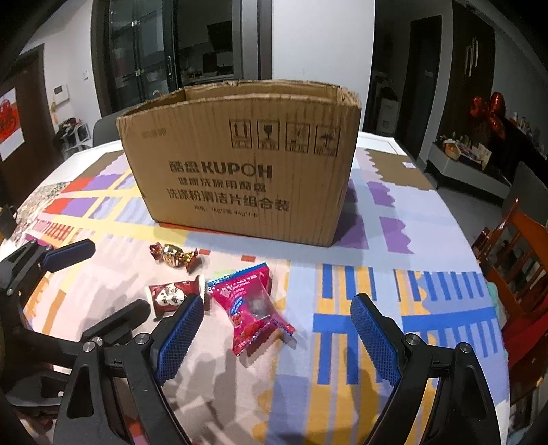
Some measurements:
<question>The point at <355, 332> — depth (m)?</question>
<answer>0.158</answer>
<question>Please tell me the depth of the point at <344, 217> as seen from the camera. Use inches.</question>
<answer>10.2</answer>
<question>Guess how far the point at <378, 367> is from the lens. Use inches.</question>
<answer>2.9</answer>
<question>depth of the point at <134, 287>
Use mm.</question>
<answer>184</answer>
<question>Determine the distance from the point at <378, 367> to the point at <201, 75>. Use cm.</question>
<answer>405.2</answer>
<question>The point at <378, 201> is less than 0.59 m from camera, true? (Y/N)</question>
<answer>Y</answer>
